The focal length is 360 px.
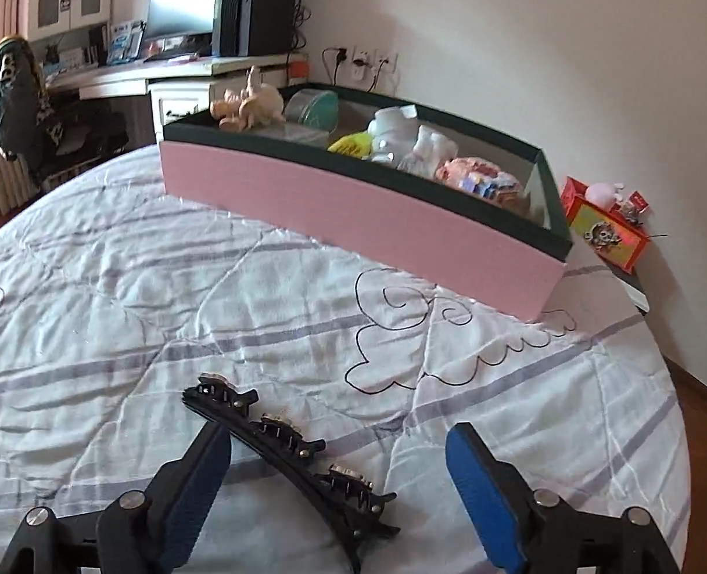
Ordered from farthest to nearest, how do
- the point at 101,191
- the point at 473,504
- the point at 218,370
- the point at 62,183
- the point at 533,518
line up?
the point at 62,183 > the point at 101,191 > the point at 218,370 > the point at 473,504 > the point at 533,518

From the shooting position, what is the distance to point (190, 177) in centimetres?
22.8

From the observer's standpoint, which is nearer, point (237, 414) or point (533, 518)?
point (533, 518)

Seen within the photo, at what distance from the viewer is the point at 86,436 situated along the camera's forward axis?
0.324ft

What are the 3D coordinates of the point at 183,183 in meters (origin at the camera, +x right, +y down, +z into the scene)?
(-0.122, -0.080, 0.234)

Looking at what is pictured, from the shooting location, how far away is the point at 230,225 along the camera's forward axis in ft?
0.710

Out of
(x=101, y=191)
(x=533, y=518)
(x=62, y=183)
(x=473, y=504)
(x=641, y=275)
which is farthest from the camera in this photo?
(x=62, y=183)

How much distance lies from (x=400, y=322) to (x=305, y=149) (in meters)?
0.108

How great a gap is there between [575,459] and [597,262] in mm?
217

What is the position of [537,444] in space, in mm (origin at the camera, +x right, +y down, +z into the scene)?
(80, 64, 128)

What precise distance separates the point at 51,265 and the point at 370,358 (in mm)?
202

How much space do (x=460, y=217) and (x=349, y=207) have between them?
6.1 centimetres

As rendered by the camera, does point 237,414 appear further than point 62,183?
No

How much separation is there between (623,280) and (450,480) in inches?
46.09

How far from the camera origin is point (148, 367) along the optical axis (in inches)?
5.08

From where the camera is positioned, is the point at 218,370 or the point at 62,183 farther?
the point at 62,183

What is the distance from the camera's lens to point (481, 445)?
0.298 feet

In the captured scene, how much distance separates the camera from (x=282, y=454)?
107 mm

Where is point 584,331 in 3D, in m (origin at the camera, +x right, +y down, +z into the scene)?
(0.146, 0.023, 0.191)

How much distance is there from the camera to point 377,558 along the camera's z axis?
3.48 inches

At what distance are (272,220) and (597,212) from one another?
43.68 inches

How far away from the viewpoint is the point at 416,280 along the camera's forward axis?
0.202 meters

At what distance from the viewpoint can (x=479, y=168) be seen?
0.770 ft
